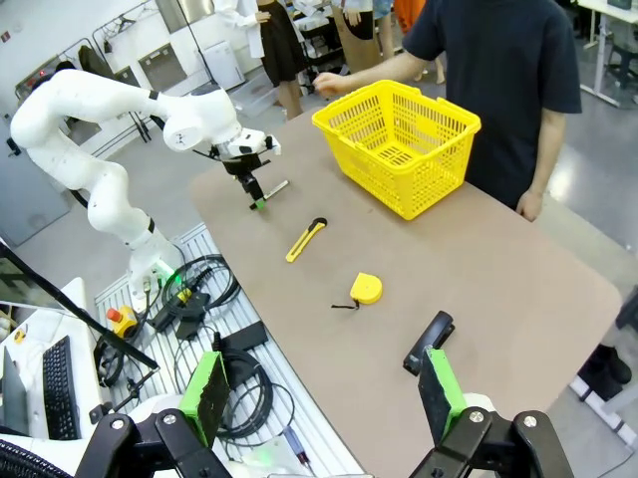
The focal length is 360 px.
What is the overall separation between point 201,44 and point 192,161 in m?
1.729

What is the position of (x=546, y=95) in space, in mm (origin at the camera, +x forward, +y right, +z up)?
(679, 534, 358)

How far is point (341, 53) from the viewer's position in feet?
9.986

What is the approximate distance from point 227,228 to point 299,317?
1.228 ft

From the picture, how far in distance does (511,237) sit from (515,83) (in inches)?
14.61

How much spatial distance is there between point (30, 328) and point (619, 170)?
3.426 metres

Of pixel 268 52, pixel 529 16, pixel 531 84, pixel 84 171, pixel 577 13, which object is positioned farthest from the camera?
pixel 577 13

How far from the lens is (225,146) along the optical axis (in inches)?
32.02

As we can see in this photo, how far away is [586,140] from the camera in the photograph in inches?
82.77

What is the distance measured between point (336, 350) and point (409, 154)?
0.583m

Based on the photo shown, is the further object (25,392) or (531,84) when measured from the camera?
(25,392)

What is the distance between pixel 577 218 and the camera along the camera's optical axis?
5.711 ft

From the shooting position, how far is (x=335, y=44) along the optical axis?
10.119 feet

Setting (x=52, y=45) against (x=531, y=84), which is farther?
(x=52, y=45)

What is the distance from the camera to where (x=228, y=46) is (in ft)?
11.943

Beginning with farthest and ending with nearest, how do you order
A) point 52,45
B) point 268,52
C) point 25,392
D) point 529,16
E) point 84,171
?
point 52,45 → point 268,52 → point 25,392 → point 84,171 → point 529,16

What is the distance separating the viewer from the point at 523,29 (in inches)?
23.85

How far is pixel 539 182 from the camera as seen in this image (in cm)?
83.9

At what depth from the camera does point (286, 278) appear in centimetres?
80.9

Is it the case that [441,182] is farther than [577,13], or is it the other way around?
[577,13]

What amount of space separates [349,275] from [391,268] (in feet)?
0.296

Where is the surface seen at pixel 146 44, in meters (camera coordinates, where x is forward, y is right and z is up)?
(3.325, -1.972, 2.311)

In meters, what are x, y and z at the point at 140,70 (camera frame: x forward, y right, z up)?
(3.476, -2.075, 2.050)
